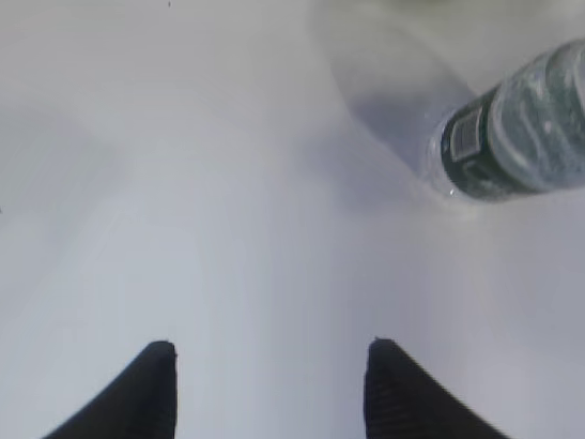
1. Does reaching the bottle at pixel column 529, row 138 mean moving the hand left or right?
right
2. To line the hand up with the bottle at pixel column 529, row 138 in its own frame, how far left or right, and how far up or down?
right by 10.5 centimeters / up by 3.4 centimeters
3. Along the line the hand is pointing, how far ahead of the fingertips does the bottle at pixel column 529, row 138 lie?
roughly 11.3 centimeters
